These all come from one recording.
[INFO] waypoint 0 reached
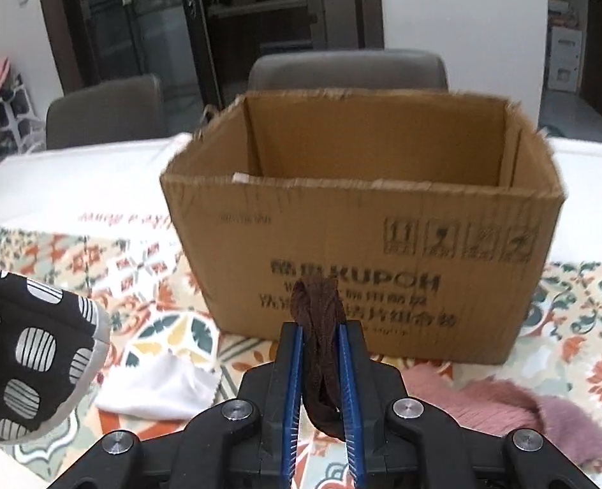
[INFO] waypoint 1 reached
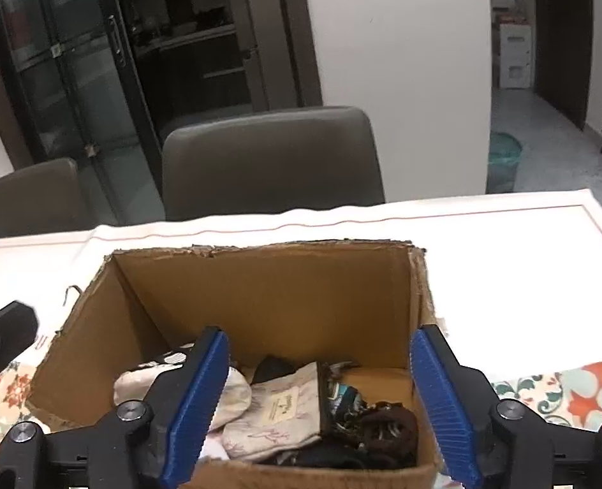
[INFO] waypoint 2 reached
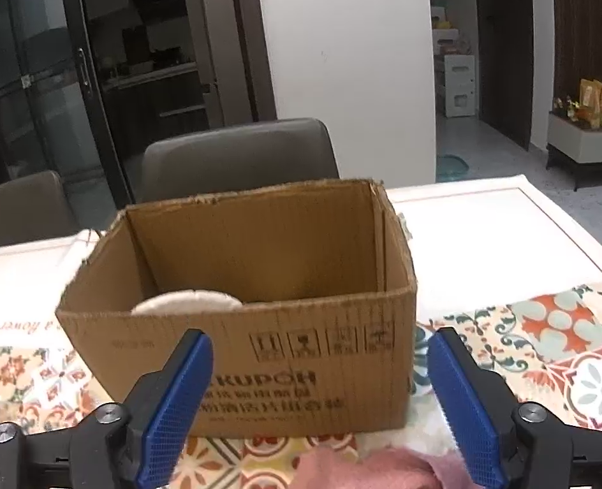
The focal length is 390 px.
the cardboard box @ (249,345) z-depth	22.2 cm
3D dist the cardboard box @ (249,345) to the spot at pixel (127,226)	19.4 cm
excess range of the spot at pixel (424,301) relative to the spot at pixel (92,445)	34.4 cm
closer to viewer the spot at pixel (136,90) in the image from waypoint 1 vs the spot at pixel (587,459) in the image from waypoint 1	the spot at pixel (587,459) in the image from waypoint 1
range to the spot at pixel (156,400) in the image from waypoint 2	8.1 cm
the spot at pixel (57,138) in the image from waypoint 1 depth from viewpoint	161.7 cm
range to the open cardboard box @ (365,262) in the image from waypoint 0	22.2 cm
